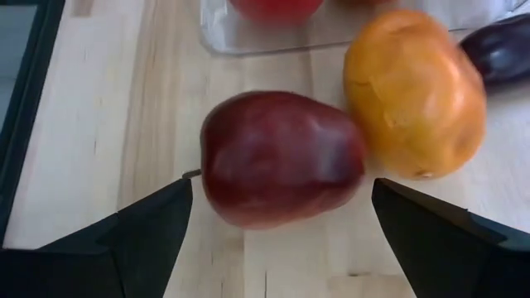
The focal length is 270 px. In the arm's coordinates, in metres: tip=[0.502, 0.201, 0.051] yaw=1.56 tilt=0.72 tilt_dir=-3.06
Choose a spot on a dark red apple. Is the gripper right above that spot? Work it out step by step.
Dark red apple: pixel (281, 157)
Spot straight below the gripper: (289, 192)
Gap right in the image ≈ -0.003 m
Gap up in the image ≈ 0.011 m
Image right, in the arm's axes = (cos(yaw), sin(yaw)) = (cos(1.56), sin(1.56)) = (0.011, 1.000)
Image up, in the arm's axes = (-sin(yaw), cos(yaw)) = (-1.000, 0.011)
Move = gap right * image right + gap up * image up = -0.003 * (0.011, 1.000) + 0.011 * (-1.000, 0.011) = (-0.011, -0.003) m
Goal = tip + move = (0.502, 0.201) + (-0.011, -0.003) = (0.491, 0.198) m
Length of the move = sqrt((-0.011)^2 + (-0.003)^2) = 0.011 m
Lined up (within 0.02 m)? 0.011 < 0.02, so yes
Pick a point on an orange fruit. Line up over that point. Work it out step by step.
Orange fruit: pixel (415, 91)
Spot straight below the gripper: (289, 192)
Gap right in the image ≈ 0.054 m
Gap up in the image ≈ 0.040 m
Image right, in the arm's axes = (cos(yaw), sin(yaw)) = (cos(1.56), sin(1.56)) = (0.011, 1.000)
Image up, in the arm's axes = (-sin(yaw), cos(yaw)) = (-1.000, 0.011)
Move = gap right * image right + gap up * image up = 0.054 * (0.011, 1.000) + 0.040 * (-1.000, 0.011) = (-0.039, 0.054) m
Goal = tip + move = (0.502, 0.201) + (-0.039, 0.054) = (0.463, 0.255) m
Length of the move = sqrt((-0.039)^2 + 0.054^2) = 0.067 m
Lined up already (within 0.02 m)? 0.067 >= 0.02, so no
